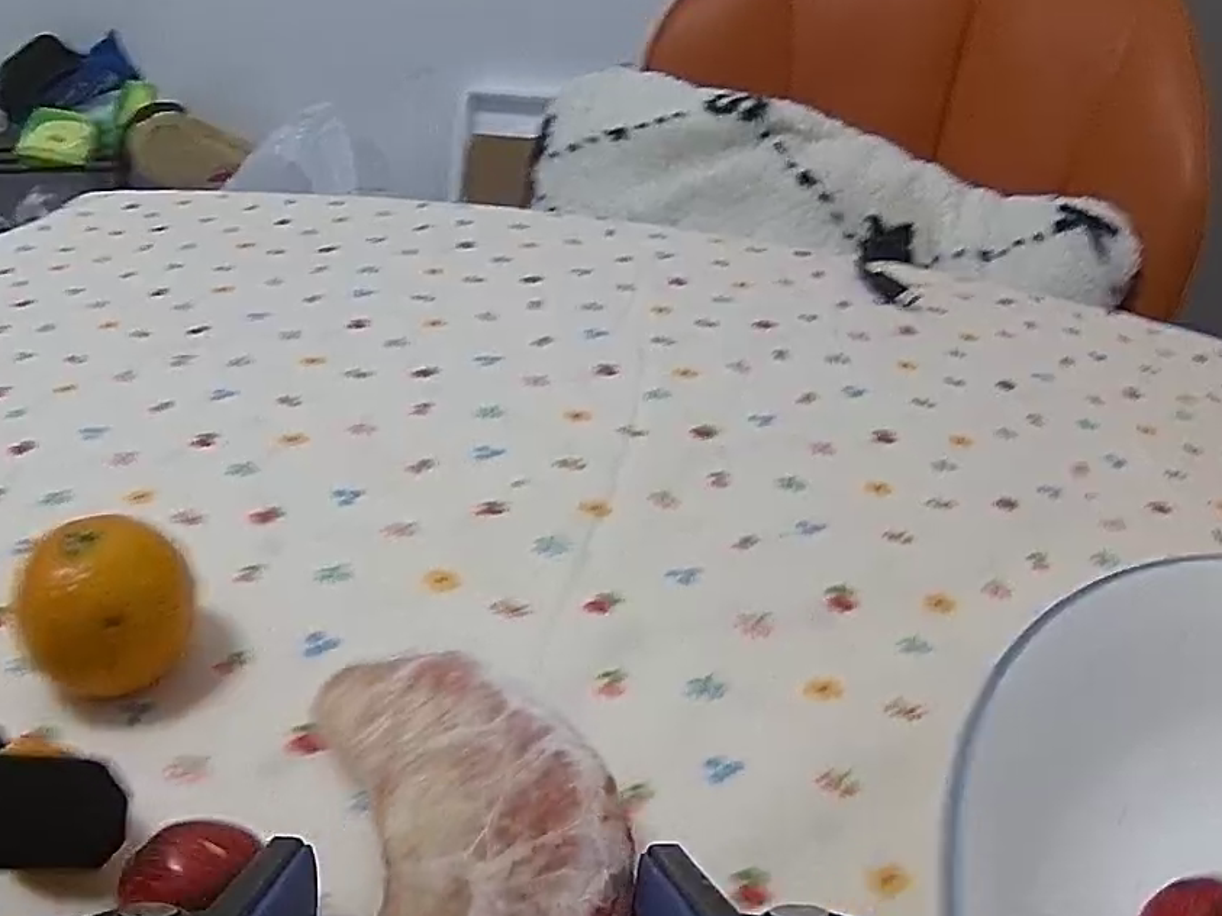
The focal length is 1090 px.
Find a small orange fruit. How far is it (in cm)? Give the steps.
Position in the image: (103, 599)
Endpoints: (102, 516), (102, 697)
Span in pixels = 697 - 516 = 181 px
Actual span ~ 3.6 cm
Distance from the camera = focal length * actual span / span in pixels = 1090 * 3.6 / 181 = 21.7 cm
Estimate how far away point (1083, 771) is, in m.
0.170
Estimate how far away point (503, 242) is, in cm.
42.8
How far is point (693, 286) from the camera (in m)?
0.390
